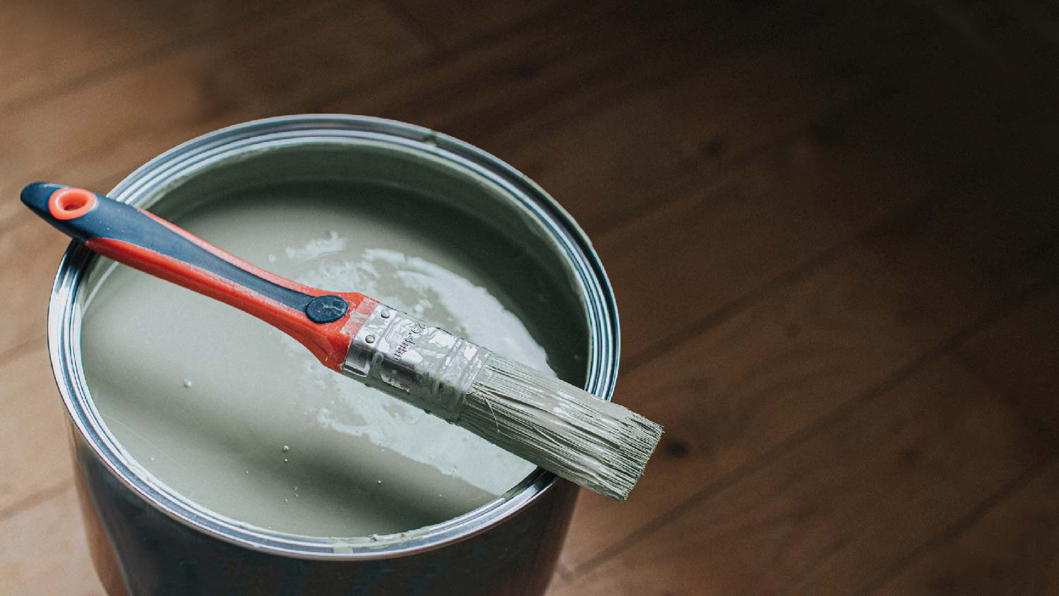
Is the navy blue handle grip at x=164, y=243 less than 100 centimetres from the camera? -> yes
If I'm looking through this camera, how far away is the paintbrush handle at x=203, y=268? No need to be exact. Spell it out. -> fifty centimetres
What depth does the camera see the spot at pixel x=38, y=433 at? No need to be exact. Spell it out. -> seventy-one centimetres
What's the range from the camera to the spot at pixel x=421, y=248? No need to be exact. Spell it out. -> fifty-seven centimetres
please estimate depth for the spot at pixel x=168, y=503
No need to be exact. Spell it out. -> forty-six centimetres
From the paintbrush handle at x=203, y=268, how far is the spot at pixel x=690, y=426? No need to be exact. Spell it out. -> thirty-one centimetres
